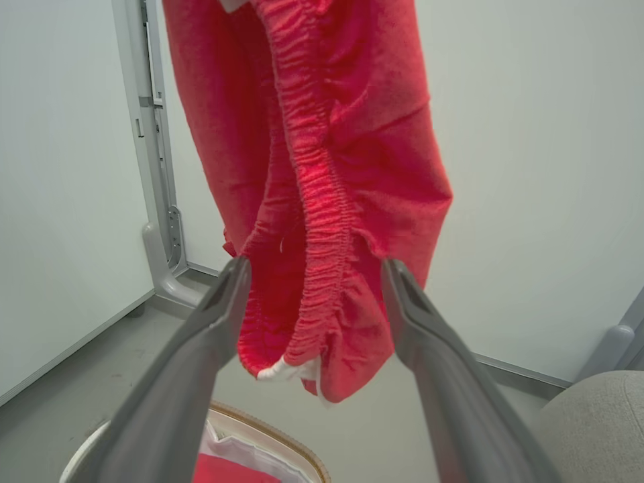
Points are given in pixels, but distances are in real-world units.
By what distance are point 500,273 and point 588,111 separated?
28.8 centimetres

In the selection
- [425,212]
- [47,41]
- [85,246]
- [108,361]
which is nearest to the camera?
[425,212]

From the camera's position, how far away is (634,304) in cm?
56.4

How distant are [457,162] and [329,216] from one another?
51.4 cm

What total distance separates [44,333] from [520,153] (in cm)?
85.2

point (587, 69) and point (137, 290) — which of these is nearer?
point (587, 69)

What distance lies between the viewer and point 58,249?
52.6 centimetres

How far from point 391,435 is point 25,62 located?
831 mm

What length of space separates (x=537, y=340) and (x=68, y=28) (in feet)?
3.159

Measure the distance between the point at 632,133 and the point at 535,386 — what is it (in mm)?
531

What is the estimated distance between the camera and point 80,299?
588 mm

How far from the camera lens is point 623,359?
0.600 metres

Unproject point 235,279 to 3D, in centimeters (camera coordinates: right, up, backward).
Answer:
(-2.6, -1.2, -9.8)

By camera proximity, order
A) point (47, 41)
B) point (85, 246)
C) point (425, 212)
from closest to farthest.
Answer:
point (425, 212) < point (47, 41) < point (85, 246)

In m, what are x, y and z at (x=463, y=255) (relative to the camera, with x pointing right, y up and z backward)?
(0.263, -0.026, -0.627)

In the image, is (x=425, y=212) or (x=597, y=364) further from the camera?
(x=597, y=364)

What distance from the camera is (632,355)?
59.1 centimetres

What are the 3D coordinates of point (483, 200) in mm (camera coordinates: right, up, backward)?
(276, 71, -577)

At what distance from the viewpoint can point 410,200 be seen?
12.9 centimetres

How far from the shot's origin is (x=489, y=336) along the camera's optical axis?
679 mm

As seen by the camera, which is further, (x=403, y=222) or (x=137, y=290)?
(x=137, y=290)

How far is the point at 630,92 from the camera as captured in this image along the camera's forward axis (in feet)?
1.491

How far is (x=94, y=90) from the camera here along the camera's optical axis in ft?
1.696
